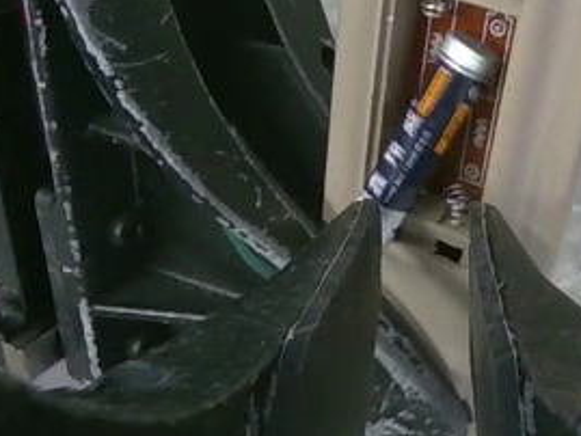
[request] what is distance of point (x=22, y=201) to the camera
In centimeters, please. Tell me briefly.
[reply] The distance from the camera to point (x=22, y=201) is 19.1 cm.
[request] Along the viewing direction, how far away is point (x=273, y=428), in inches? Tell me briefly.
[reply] The depth of point (x=273, y=428) is 3.3 in.
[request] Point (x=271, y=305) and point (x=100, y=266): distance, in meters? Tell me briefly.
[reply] The estimated distance from point (x=100, y=266) to point (x=271, y=305) is 0.097 m.
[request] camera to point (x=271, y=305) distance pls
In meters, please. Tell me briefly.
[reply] The distance from the camera to point (x=271, y=305) is 0.100 m.
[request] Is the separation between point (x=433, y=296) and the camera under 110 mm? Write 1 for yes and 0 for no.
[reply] 0
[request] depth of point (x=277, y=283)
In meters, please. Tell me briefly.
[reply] Point (x=277, y=283) sits 0.107 m from the camera.
